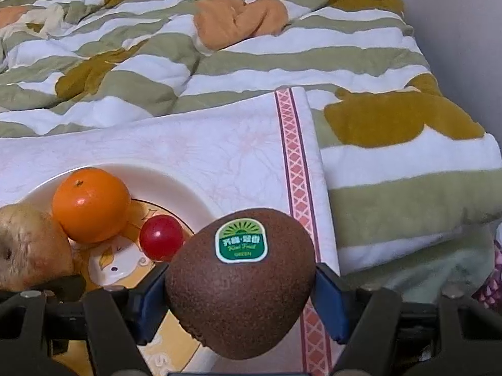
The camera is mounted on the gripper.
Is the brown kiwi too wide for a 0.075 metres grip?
No
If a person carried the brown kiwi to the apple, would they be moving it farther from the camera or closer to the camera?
farther
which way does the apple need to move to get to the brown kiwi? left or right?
right
